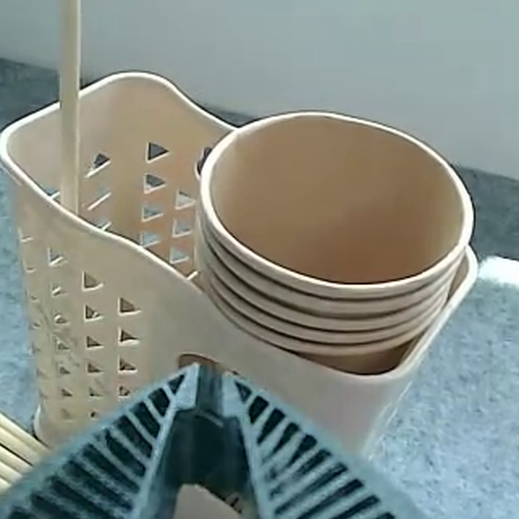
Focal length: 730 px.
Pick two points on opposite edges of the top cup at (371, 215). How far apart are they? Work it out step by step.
True size ≈ 7.1 cm
Edge pixels: (203, 174), (469, 240)
Size in pixels = sqrt((469 - 203)^2 + (240 - 174)^2) = 274 px
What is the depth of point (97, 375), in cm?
26.6
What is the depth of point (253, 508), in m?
0.100
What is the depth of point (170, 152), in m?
0.280
